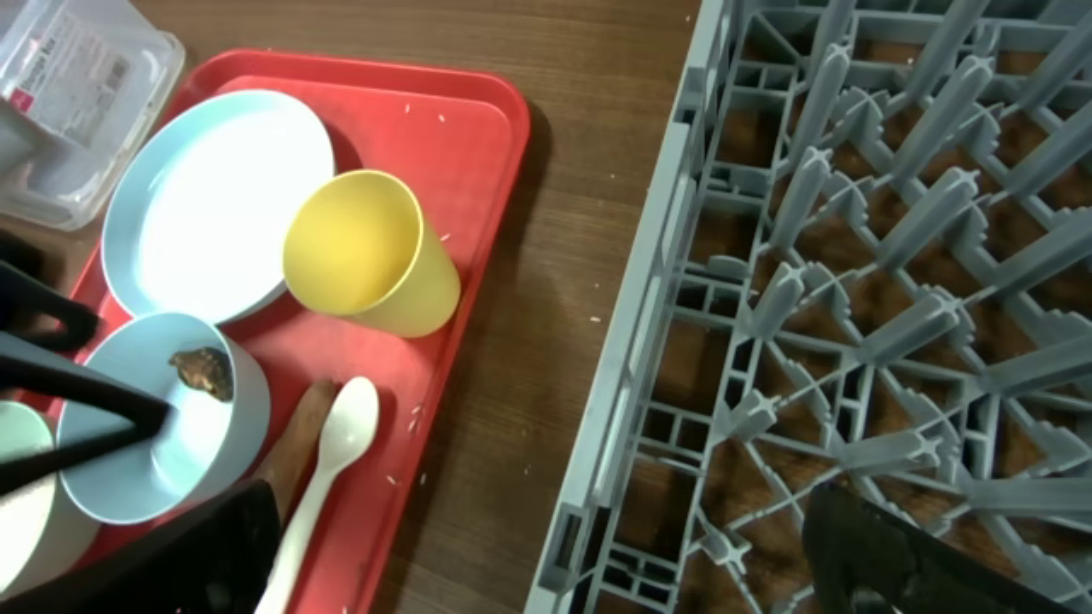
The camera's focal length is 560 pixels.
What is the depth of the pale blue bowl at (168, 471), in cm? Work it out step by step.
Real span ≈ 11.5 cm
Edges: (149, 518), (194, 317)
Span in the image = √((194 - 149)² + (518 - 317)²) = 206 px
Depth = focal length · real span / span in the image = 560 · 11.5 / 206 = 31.3 cm
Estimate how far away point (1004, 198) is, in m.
0.282
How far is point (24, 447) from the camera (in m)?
0.332
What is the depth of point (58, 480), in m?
0.307
